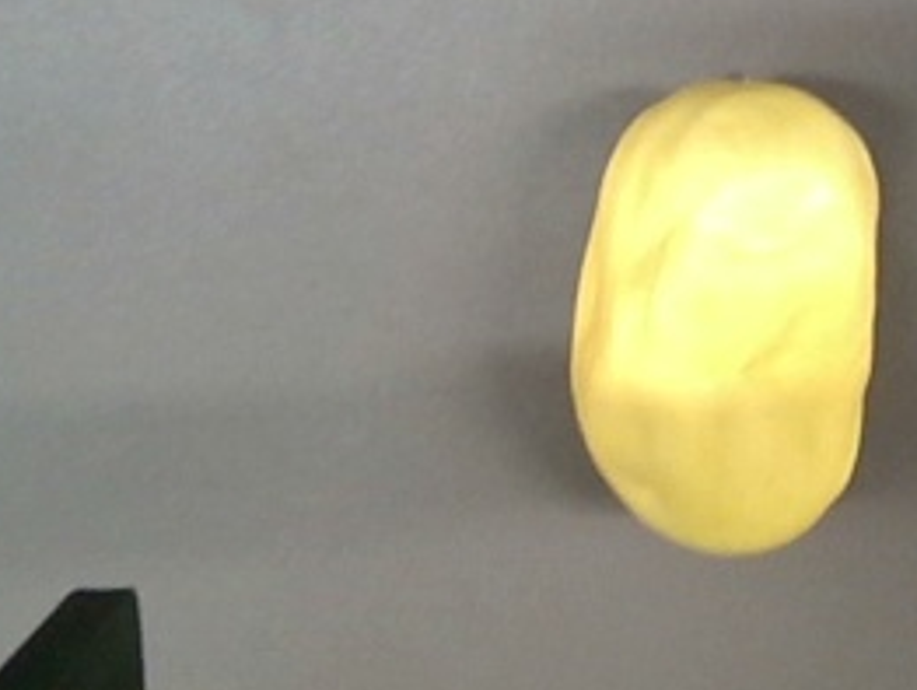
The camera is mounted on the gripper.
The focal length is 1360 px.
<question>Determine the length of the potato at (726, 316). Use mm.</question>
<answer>Estimated 84mm.</answer>
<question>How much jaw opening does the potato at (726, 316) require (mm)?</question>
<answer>Best guess: 52mm.</answer>
